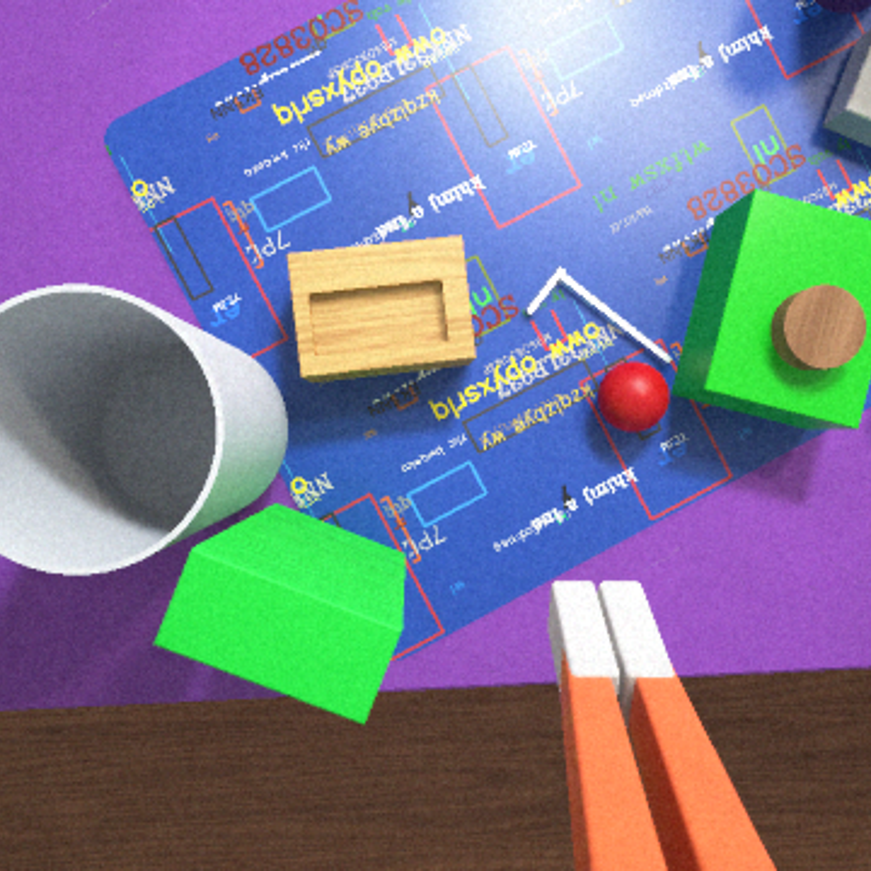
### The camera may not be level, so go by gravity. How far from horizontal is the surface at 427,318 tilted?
0 degrees.

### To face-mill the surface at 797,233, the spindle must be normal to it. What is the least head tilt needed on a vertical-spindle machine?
0 degrees.

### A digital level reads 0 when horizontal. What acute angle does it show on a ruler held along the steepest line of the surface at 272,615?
0 degrees.

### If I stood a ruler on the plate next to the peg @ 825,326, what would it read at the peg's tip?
13mm.

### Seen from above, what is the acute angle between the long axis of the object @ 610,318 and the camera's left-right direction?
38 degrees.

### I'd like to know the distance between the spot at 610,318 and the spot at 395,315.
107mm.

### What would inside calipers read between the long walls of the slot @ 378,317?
27mm.

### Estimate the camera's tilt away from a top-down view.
2 degrees.

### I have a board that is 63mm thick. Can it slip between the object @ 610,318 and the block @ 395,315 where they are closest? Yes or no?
No.

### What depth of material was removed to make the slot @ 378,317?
7mm.

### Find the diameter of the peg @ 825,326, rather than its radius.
35mm.

